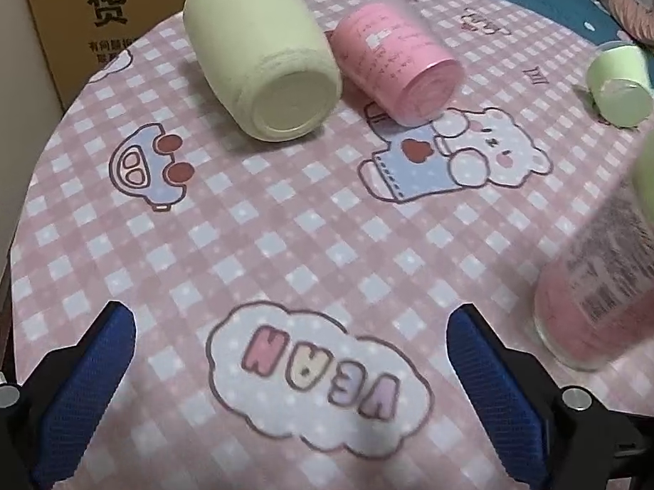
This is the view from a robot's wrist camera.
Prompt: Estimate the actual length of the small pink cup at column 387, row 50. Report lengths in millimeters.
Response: 83 mm

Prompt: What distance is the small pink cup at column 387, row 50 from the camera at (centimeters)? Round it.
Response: 24 cm

